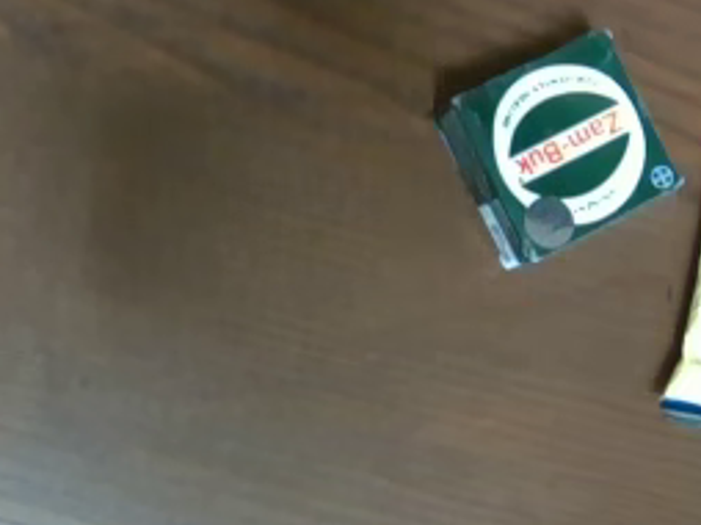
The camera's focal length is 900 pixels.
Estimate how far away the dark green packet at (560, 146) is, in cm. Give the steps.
Physical size ~ 6.4 cm
Opposite edges: (472, 191), (642, 105)
Size in pixels = sqrt((642 - 472)**2 + (191 - 105)**2) = 191 px
Depth = focal length * physical size / size in pixels = 900 * 6.4 / 191 = 30.2 cm
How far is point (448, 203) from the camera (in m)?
0.324
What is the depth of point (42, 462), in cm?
30.2
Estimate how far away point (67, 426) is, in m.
0.304
